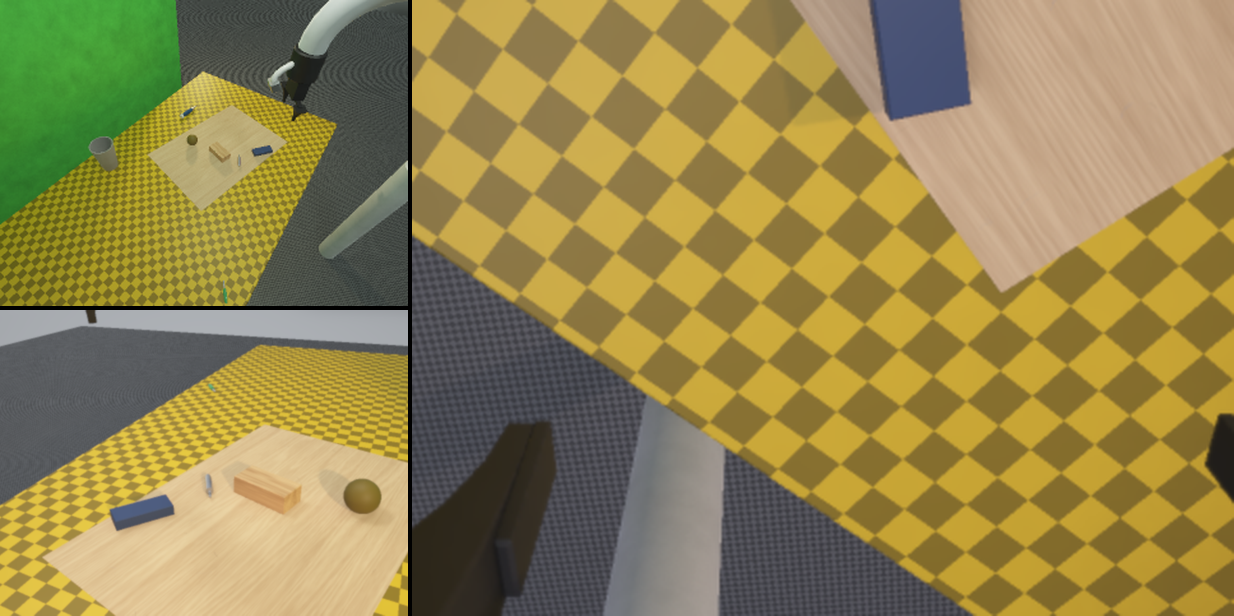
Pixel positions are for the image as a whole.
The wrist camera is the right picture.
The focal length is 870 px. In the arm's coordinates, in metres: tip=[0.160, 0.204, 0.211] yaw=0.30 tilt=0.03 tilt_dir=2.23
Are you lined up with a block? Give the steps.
Block: at (914, 2)
Going straight down, the gripper lands at: (792, 70)
Gap right in the picture ~ 0.037 m
Gap up in the picture ~ 0.023 m
Picture right, in the arm's axes = (cos(yaw), sin(yaw)) = (cos(0.30), sin(0.30)) = (0.955, 0.296)
Picture up, in the arm's axes = (-sin(yaw), cos(yaw)) = (-0.296, 0.955)
Move = gap right * picture right + gap up * picture up = 0.037 * (0.955, 0.296) + 0.023 * (-0.296, 0.955) = (0.029, 0.033) m
Target = tip + move = (0.160, 0.204) + (0.029, 0.033) = (0.189, 0.237) m
Distance to move = sqrt(0.029**2 + 0.033**2) = 0.044 m
Lined up (within 0.02 m)? 0.044 >= 0.02, so no
